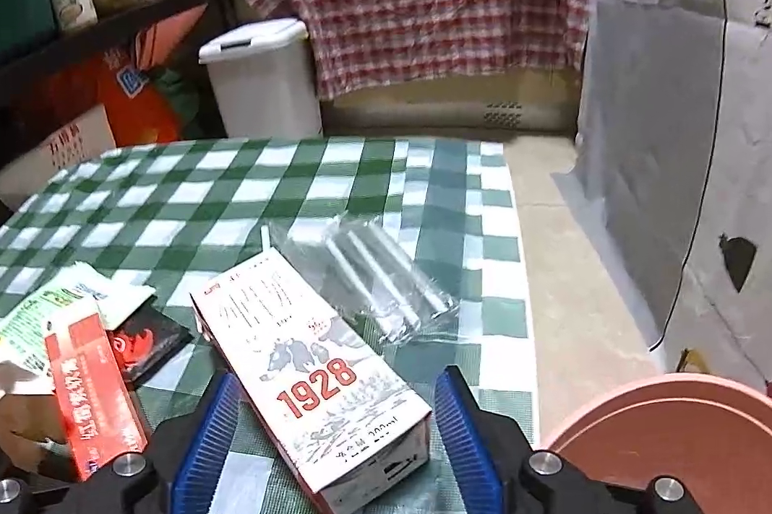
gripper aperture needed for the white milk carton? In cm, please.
4.7
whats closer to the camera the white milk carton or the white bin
white milk carton
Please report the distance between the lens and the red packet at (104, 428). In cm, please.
15.8
